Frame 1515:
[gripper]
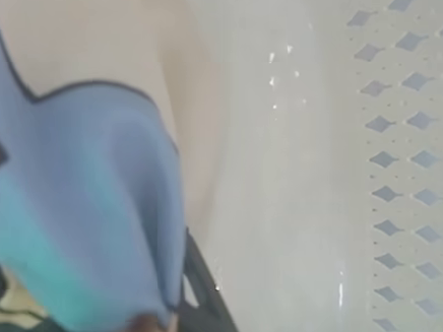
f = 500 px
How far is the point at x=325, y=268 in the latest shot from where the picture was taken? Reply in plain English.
The point at x=325, y=268 in the latest shot appears at a camera distance of 5.8 inches.
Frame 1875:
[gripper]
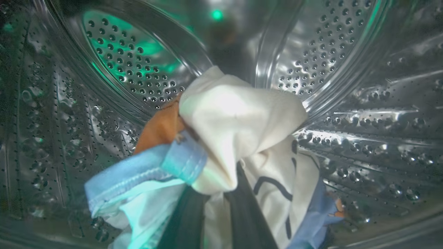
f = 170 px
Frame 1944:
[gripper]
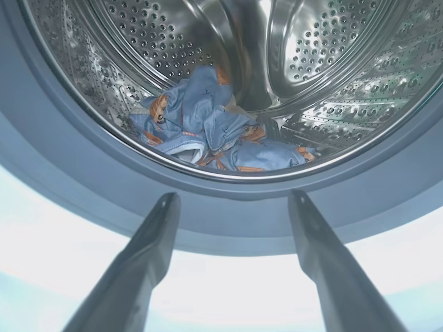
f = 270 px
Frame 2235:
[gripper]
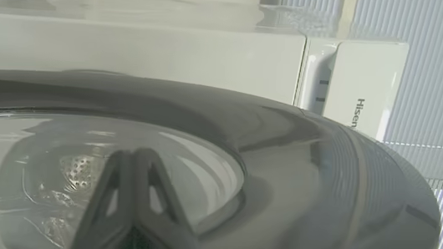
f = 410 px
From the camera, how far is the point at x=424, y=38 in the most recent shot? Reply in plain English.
The estimated depth of the point at x=424, y=38 in the most recent shot from the camera is 51.3 inches.
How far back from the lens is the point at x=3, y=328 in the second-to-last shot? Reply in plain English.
The z-distance from the camera to the point at x=3, y=328 in the second-to-last shot is 12.6 inches.
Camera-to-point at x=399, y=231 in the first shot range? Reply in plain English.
The distance between the lens and the point at x=399, y=231 in the first shot is 5.3 inches.
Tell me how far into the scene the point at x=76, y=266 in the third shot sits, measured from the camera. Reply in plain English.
The picture puts the point at x=76, y=266 in the third shot at a depth of 8.6 inches.
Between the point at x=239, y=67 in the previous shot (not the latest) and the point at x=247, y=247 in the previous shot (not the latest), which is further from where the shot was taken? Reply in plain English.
From the camera's viewpoint, the farther of the point at x=247, y=247 in the previous shot (not the latest) and the point at x=239, y=67 in the previous shot (not the latest) is the point at x=239, y=67 in the previous shot (not the latest).
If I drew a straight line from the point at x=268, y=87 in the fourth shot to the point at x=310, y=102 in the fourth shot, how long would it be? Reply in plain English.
A string stretched from the point at x=268, y=87 in the fourth shot to the point at x=310, y=102 in the fourth shot would measure 2.0 inches.
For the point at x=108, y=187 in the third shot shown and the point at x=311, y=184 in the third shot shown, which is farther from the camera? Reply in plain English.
Comparing the point at x=108, y=187 in the third shot shown with the point at x=311, y=184 in the third shot shown, the object at greater depth is the point at x=311, y=184 in the third shot shown.
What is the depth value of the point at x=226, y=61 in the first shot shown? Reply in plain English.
The distance between the camera and the point at x=226, y=61 in the first shot shown comes out to 5.7 inches.
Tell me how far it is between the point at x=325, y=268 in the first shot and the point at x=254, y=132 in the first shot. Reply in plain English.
The point at x=325, y=268 in the first shot and the point at x=254, y=132 in the first shot are 1.7 inches apart.
